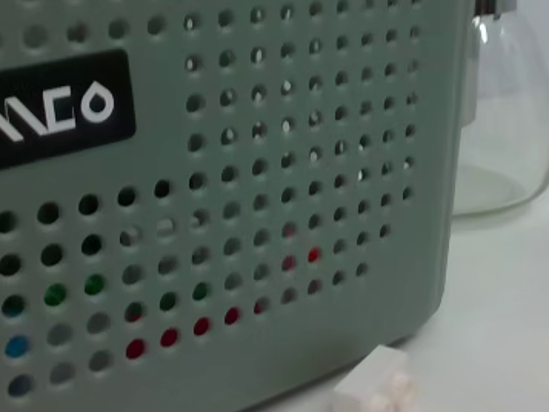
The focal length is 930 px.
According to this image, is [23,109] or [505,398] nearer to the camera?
[23,109]

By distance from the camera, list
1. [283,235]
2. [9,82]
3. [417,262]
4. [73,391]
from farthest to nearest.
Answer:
1. [417,262]
2. [283,235]
3. [73,391]
4. [9,82]

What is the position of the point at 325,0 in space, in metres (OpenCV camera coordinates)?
(0.014, -0.056, 0.254)

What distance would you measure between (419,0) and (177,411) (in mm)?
138

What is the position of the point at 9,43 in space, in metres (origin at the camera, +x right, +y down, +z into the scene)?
(-0.057, -0.035, 0.200)

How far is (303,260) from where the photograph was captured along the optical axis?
10.75 inches

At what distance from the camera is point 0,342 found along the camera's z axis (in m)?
0.217

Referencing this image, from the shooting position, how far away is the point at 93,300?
229mm

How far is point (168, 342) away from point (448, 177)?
0.384 feet

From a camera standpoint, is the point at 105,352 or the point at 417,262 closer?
the point at 105,352

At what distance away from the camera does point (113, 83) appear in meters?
0.217

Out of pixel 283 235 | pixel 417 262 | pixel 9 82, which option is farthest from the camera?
pixel 417 262

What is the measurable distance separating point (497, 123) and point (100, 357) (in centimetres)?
27.0

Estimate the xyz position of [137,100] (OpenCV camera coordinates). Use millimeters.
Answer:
(-33, -25, 223)

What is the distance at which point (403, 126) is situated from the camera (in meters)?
0.289

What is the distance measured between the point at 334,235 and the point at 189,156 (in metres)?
0.062

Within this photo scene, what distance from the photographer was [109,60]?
215 millimetres

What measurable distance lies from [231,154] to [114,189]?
3.6cm

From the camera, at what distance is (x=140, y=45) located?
0.220 meters

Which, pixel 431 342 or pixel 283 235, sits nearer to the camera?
pixel 283 235

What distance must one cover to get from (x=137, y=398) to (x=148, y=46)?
0.092 metres

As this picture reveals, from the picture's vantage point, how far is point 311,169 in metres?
0.266

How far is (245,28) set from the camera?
0.781 feet
